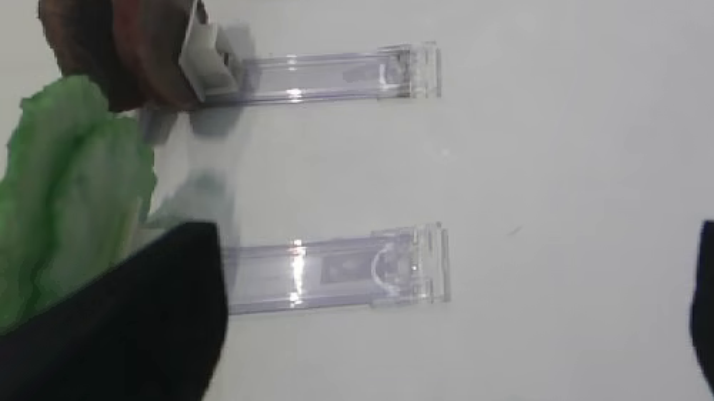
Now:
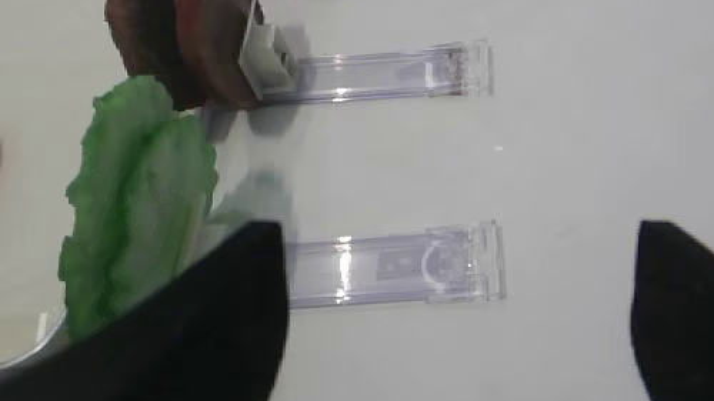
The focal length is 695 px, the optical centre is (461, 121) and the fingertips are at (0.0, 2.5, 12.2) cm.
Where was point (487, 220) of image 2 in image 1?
[433, 223]
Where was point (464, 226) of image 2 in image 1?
[410, 228]
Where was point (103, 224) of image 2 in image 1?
[29, 230]
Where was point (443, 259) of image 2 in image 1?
[388, 262]
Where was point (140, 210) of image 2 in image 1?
[70, 215]
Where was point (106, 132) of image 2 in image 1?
[35, 134]
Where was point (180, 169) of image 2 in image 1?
[115, 172]
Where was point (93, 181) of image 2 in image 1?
[19, 185]
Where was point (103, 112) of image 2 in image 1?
[31, 113]
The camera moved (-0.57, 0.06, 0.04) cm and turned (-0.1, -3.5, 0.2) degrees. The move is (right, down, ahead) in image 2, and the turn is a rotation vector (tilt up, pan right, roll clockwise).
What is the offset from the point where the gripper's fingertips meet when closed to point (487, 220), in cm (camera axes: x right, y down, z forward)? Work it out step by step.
Same point in image 1: (433, 223)
Lens distortion: small
With the camera's turn undone = (433, 223) rotated by (0.1, 3.5, -0.2) degrees = (476, 222)
Parallax in x = 476 - 487 = -11 px
Pixels from centre = 476 - 461 = 15 px
Depth = (focal length · move right - pixels from centre · move ahead) / parallax = (695 · (-0.57) - 15 · 0.04) / (-11) = (-396.15 - 0.6) / (-11) = -396.75 / (-11) = 36.1 cm
Right of the camera = (x - centre x) · depth / focal length = (487 - 461) · 36.1 / 695 = 1.4 cm
Down from the camera = (y - centre y) · depth / focal length = (220 - 121) · 36.1 / 695 = 5.1 cm
From the fingertips = (right, down, depth) - fingertips = (1.4, 5.1, 36.1) - (0.0, 2.5, 12.2) = (1.4, 2.6, 23.9) cm
Between the fingers? no
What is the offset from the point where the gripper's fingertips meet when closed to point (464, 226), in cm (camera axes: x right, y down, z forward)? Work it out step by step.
Same point in image 1: (410, 228)
Lens distortion: small
With the camera's turn undone = (410, 228) rotated by (0.1, 3.5, -0.2) degrees = (453, 227)
Parallax in x = 453 - 464 = -11 px
Pixels from centre = 453 - 461 = -8 px
Depth = (focal length · move right - pixels from centre · move ahead) / parallax = (695 · (-0.57) - (-8) · 0.04) / (-11) = (-396.15 - (-0.32)) / (-11) = -395.83 / (-11) = 36.0 cm
Right of the camera = (x - centre x) · depth / focal length = (464 - 461) · 36.0 / 695 = 0.2 cm
Down from the camera = (y - centre y) · depth / focal length = (226 - 121) · 36.0 / 695 = 5.4 cm
From the fingertips = (right, down, depth) - fingertips = (0.2, 5.4, 36.0) - (0.0, 2.5, 12.2) = (0.2, 2.9, 23.8) cm
Between the fingers? no
